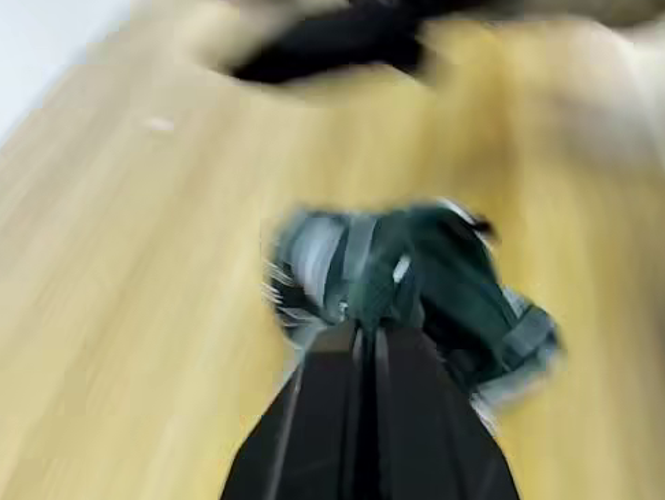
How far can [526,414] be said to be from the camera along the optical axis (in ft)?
0.599

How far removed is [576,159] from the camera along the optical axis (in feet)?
0.876

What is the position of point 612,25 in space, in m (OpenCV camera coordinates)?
(0.141, -0.113, 0.211)

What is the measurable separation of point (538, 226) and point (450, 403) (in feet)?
0.707

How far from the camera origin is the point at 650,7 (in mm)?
196

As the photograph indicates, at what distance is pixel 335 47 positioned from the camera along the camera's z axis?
17.5 centimetres

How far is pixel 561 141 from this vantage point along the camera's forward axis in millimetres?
281

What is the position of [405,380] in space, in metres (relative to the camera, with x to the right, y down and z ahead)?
(0.012, 0.022, 0.067)

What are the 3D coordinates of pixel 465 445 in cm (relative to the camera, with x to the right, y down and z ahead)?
(1.9, 2.9, 5.7)

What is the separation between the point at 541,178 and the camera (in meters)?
0.267

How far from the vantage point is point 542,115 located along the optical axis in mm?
302

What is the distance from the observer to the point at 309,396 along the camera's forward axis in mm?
65

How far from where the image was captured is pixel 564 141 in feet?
0.919

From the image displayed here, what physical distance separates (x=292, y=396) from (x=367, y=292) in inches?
1.55
